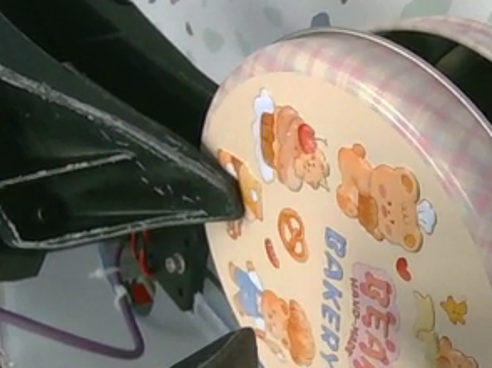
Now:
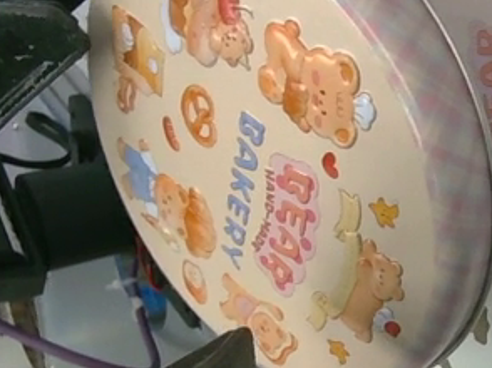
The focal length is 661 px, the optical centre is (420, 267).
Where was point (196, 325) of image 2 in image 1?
[188, 308]
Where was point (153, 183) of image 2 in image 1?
moved
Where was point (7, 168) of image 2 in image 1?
hidden
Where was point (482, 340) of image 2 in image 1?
hidden
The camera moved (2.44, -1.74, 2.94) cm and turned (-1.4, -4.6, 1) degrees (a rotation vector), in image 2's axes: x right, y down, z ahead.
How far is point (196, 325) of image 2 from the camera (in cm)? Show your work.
Match in image 1: (188, 308)
Lens distortion: small
Without the rotation = (188, 308) rotated by (1.4, 4.6, -1) degrees = (247, 294)
Disparity in x = 247 - 196 = 51 px
Pixels from centre = 247 - 420 = -173 px
Depth = (focal length * move right - pixels from centre * move ahead) / disparity = (661 * 2.44 - (-173) * 2.94) / 51 = (1612.84 - (-508.62)) / 51 = 2121.46 / 51 = 41.6 cm
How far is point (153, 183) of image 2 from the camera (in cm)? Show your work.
Match in image 1: it moved, so can't triangulate
Estimated depth: about 19.3 cm
